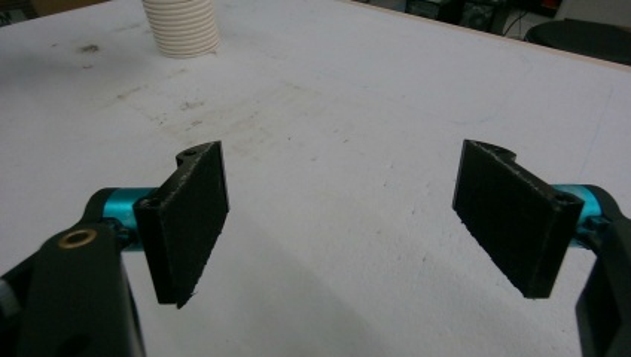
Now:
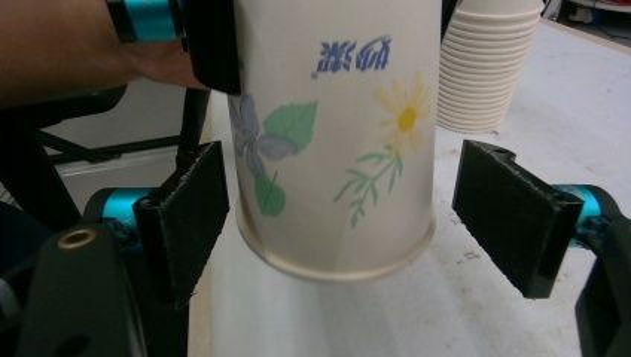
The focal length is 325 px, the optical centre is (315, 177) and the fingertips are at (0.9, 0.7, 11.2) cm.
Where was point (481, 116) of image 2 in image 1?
[198, 40]
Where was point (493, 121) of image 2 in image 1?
[210, 42]
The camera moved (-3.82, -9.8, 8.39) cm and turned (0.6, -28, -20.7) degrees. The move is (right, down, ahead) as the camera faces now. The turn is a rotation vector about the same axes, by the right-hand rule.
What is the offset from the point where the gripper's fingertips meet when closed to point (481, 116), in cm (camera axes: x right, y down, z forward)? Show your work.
In image 1: (198, 40)
Lens distortion: small
Corrected for the turn = (198, 40) rotated by (-0.6, 28, 20.7) degrees = (413, 43)
Disparity in y = 43 − 116 = -73 px
Pixels from centre = 43 − 177 = -134 px
Depth = (focal length × move down − pixels from centre × move ahead) ÷ disparity = (325 × (-9.8) − (-134) × 8.39) ÷ (-73) = (-3185 − (-1124.26)) ÷ (-73) = -2060.74 ÷ (-73) = 28.2 cm
Right of the camera = (x − centre x) × depth ÷ focal length = (481 − 315) × 28.2 ÷ 325 = 14.4 cm
Down from the camera = (y − centre y) × depth ÷ focal length = (116 − 177) × 28.2 ÷ 325 = -5.3 cm
From the fingertips = (right, down, depth) − fingertips = (14.4, -5.3, 28.2) − (0.9, 0.7, 11.2) = (13.5, -6.0, 17.0) cm
Would closing now pinch that exact spot? no
